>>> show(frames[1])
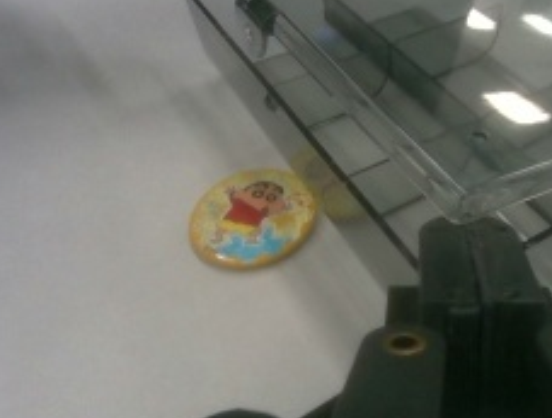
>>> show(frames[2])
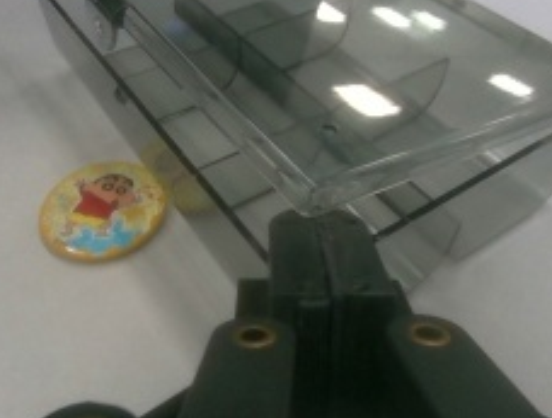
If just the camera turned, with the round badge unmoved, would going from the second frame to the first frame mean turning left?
yes
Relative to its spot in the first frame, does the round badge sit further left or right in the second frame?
left
